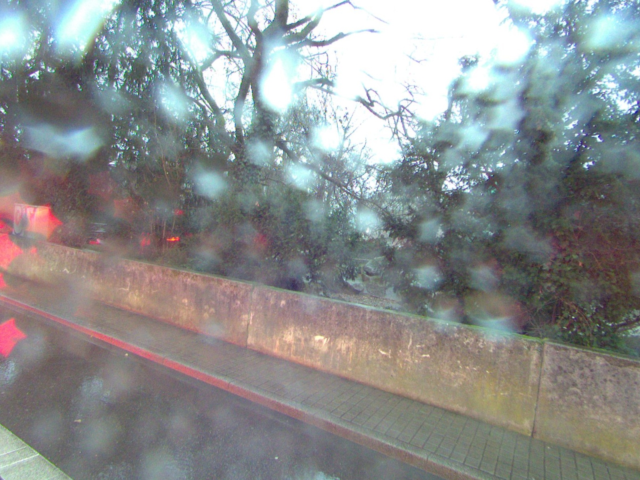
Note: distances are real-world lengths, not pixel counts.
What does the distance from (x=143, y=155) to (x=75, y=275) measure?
267 centimetres

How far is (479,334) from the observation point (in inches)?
215

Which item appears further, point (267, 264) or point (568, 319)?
point (267, 264)

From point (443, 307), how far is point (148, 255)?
241 inches

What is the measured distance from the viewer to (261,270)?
6.09 m

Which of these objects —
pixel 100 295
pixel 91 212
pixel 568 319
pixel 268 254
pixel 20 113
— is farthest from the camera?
pixel 20 113

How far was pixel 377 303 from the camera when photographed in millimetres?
17005

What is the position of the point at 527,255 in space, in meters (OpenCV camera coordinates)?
(2.75, 0.20, 5.29)

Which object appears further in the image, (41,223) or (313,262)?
(41,223)

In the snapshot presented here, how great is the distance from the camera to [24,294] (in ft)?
23.8

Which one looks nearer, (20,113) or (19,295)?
(19,295)

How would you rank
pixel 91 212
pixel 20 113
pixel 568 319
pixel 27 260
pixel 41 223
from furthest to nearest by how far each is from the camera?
1. pixel 20 113
2. pixel 41 223
3. pixel 91 212
4. pixel 27 260
5. pixel 568 319

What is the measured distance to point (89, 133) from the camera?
8167 mm

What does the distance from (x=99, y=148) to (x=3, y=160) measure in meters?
6.68

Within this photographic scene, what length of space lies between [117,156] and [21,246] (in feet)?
8.93

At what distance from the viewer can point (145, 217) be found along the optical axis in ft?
28.4

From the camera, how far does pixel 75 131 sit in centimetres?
807

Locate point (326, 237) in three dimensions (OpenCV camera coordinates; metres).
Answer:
(0.10, -0.03, 6.16)

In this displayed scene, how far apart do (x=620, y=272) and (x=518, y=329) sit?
1768 mm

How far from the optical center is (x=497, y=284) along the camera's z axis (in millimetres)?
5738

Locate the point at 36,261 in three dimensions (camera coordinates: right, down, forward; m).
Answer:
(-5.76, 0.43, 7.89)

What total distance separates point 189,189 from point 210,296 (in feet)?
17.1

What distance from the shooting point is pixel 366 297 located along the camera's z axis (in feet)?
60.5
